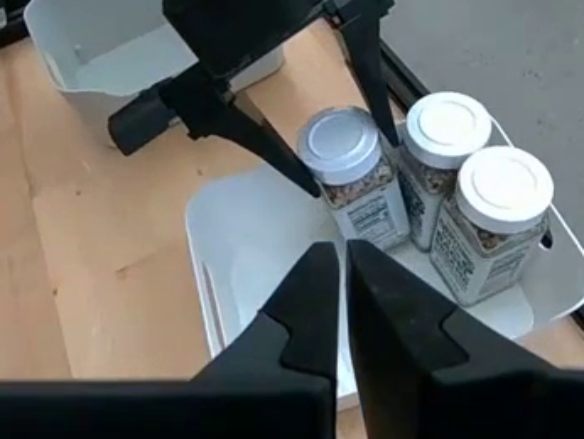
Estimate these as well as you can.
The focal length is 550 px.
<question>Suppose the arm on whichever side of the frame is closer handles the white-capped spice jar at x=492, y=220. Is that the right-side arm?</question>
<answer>yes</answer>
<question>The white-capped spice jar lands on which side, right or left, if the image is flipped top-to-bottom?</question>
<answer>right</answer>
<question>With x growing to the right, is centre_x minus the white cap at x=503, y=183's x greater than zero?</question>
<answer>no</answer>
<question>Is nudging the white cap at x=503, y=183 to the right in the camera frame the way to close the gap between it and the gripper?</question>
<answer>no</answer>
